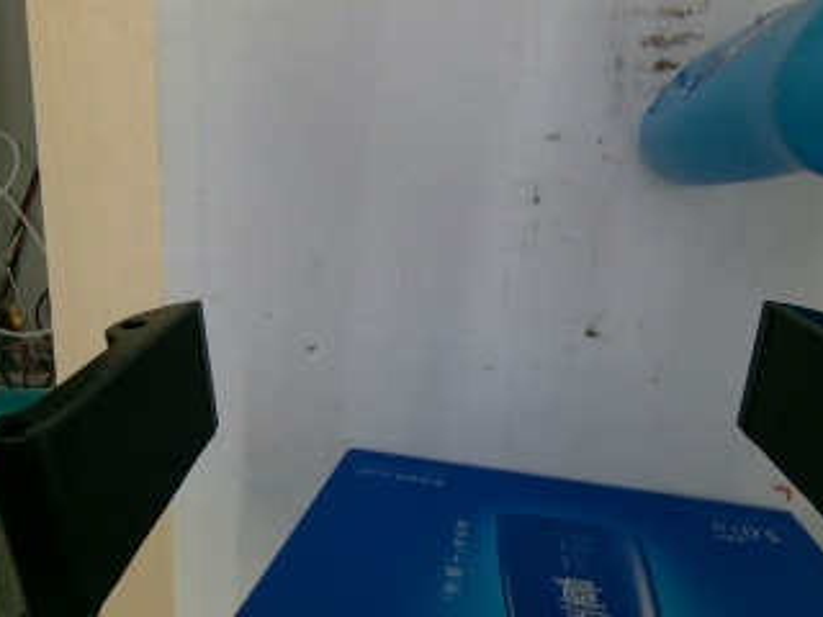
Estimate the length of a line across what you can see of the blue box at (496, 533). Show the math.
True size ≈ 25.1 cm
Edge pixels: (294, 533), (806, 533)
Size in pixels = 806 - 294 = 512 px
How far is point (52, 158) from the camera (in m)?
0.34
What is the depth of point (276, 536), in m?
0.35
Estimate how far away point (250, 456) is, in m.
0.34
